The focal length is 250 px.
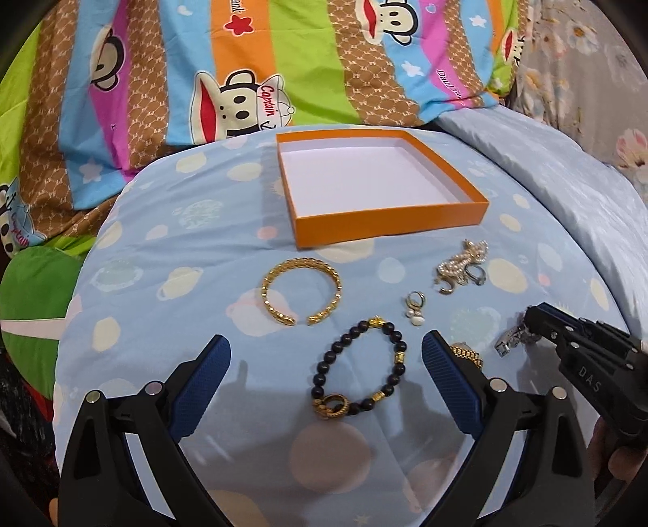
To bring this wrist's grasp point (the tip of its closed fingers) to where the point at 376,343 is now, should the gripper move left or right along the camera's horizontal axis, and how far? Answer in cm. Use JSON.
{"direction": "right", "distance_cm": 3.5}

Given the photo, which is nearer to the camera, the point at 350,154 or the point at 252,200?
the point at 252,200

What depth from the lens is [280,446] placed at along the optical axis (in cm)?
11.4

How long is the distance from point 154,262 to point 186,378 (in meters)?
0.175

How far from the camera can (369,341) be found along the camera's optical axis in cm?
16.0

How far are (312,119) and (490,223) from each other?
1.313 ft

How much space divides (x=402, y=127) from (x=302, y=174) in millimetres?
307

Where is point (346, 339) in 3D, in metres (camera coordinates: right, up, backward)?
(0.015, -0.049, -0.156)

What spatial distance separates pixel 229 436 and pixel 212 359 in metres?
0.068

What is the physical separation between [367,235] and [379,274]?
0.039 m

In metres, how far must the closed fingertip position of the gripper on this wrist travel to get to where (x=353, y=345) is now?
0.039

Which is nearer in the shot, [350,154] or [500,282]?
[500,282]

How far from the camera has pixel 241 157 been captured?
0.325 m

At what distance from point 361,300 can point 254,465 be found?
0.446 feet

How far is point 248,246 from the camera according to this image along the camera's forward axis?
0.215m

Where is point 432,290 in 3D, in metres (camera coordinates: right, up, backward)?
(0.087, -0.022, -0.186)

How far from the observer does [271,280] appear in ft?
0.628

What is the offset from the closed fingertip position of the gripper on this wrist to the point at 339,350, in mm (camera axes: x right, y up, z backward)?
(10, -21, -21)

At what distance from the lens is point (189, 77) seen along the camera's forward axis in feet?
1.128

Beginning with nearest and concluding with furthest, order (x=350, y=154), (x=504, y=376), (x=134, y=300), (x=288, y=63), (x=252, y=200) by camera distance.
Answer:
(x=504, y=376) < (x=134, y=300) < (x=252, y=200) < (x=350, y=154) < (x=288, y=63)

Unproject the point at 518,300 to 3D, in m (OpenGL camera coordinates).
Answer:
(0.178, -0.034, -0.176)

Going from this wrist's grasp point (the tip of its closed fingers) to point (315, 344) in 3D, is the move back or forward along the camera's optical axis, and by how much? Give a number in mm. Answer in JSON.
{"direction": "forward", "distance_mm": 28}

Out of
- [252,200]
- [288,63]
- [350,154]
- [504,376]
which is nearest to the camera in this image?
[504,376]

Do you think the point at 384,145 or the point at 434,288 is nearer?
the point at 434,288

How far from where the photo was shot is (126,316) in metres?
0.160

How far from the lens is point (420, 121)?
0.462 metres

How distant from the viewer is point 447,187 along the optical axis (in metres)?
0.282
